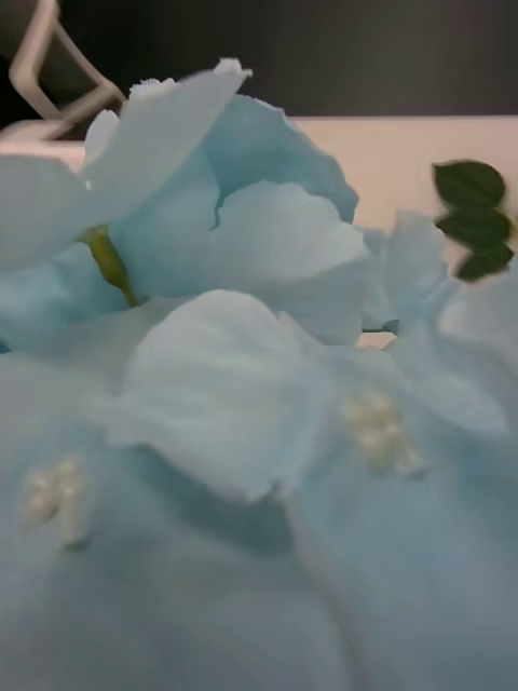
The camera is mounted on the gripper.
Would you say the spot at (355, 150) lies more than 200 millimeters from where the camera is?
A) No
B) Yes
B
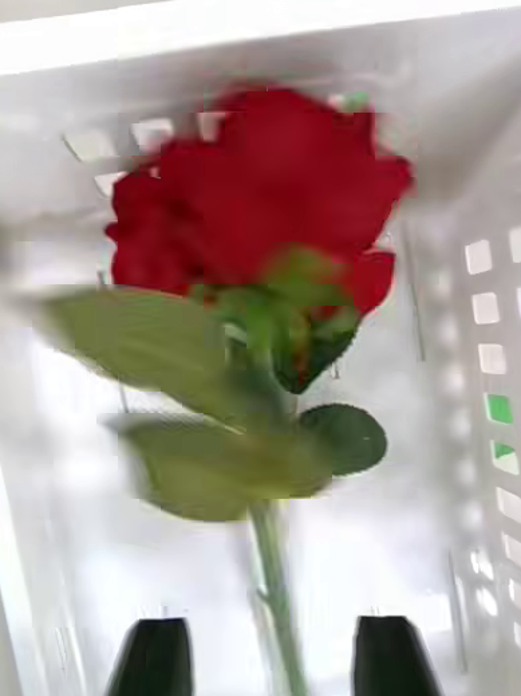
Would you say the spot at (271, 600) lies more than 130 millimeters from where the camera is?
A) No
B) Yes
B
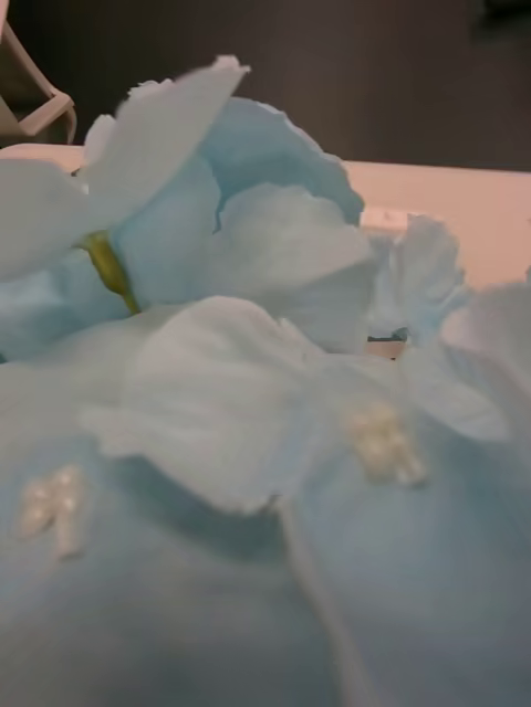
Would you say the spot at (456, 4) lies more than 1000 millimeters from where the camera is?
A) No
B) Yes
B
